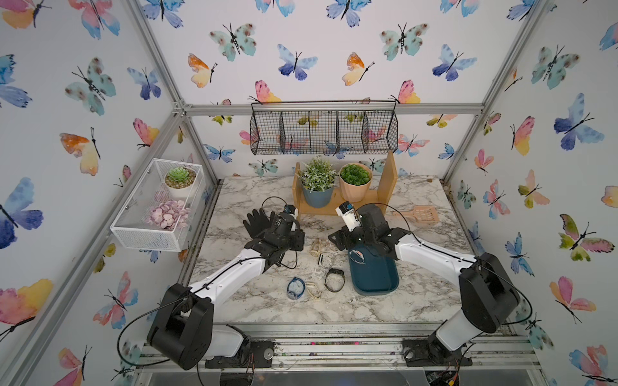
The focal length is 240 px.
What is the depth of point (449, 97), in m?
0.935
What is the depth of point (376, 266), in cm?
92.9
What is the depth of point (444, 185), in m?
1.244
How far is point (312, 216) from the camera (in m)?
1.096
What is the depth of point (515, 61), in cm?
80.4
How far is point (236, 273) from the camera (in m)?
0.524
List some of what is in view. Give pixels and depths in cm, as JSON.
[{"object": "black digital watch", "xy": [336, 270], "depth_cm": 87.4}, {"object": "blue round watch", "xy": [296, 286], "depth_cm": 89.0}, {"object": "gold bracelet", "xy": [309, 284], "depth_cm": 87.9}, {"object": "blue plant pot", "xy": [319, 199], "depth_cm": 104.4}, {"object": "green moss plant", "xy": [354, 174], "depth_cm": 98.1}, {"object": "black and yellow work glove", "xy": [257, 223], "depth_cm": 105.4}]
